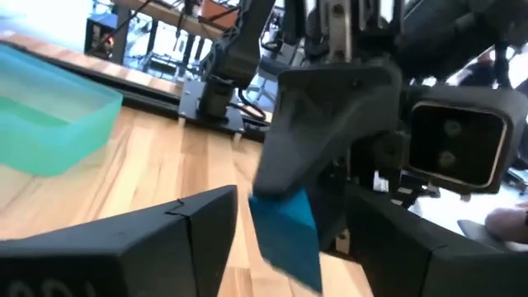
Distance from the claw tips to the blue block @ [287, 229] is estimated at 1.0 in.
